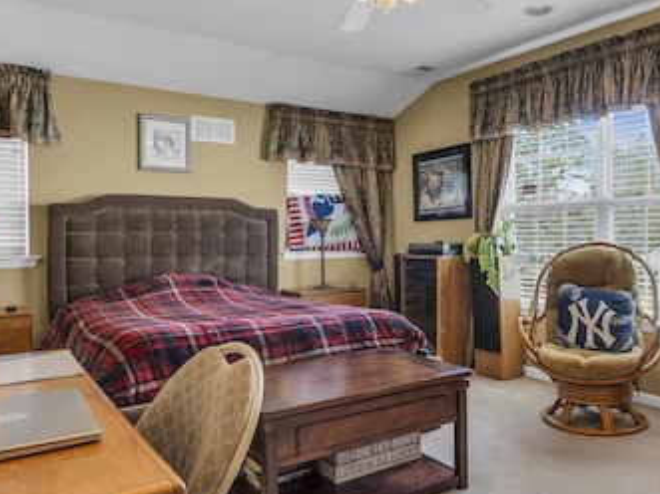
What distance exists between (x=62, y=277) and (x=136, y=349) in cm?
206

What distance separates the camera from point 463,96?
5235mm

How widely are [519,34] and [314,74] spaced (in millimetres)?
1900

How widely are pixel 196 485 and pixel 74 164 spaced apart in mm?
4192

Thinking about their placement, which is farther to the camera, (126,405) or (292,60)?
(292,60)

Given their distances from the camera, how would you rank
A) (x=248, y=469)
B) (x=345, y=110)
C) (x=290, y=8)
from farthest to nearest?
(x=345, y=110) → (x=290, y=8) → (x=248, y=469)

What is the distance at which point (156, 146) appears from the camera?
519cm

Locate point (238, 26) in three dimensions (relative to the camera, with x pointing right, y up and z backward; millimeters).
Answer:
(-630, 1592, -4353)

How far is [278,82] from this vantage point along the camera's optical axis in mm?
5337

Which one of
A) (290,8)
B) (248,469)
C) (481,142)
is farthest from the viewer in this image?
(481,142)

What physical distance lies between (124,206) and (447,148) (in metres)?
2.80

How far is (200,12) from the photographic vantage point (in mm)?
4111

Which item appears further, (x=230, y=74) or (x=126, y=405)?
(x=230, y=74)

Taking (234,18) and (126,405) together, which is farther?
(234,18)

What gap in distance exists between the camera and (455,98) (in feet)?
17.5

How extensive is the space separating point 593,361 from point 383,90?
350cm

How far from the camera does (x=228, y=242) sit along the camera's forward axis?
5353 mm

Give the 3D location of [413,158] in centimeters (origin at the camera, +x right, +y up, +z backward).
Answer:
(87, 90, -586)

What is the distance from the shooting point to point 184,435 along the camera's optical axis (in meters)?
1.51

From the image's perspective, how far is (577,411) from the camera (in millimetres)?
3726

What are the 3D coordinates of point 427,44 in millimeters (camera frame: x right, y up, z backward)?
(787, 1609, -4556)

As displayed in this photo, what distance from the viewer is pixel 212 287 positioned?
4.94 metres

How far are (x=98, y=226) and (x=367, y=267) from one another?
8.32 ft
